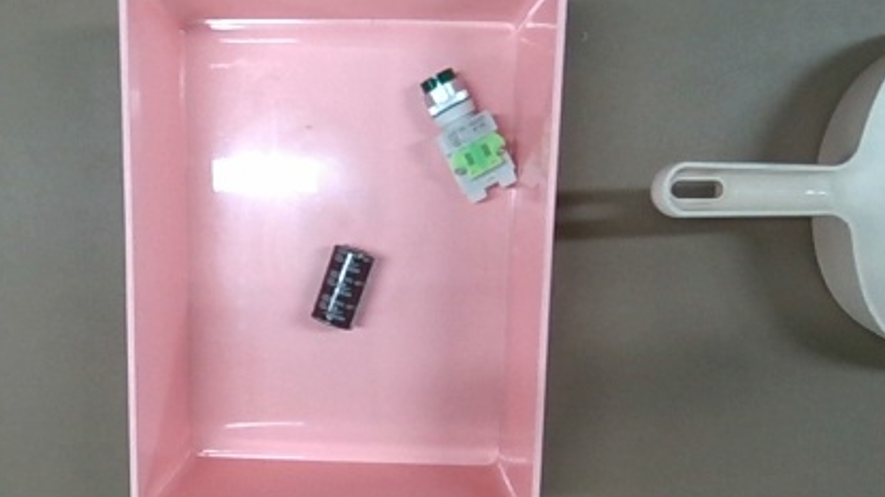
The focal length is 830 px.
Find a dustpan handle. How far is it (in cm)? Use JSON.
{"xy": [692, 188], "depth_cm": 55.3}
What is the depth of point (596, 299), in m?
0.56
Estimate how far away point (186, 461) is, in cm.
57.4
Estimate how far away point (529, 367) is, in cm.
50.4
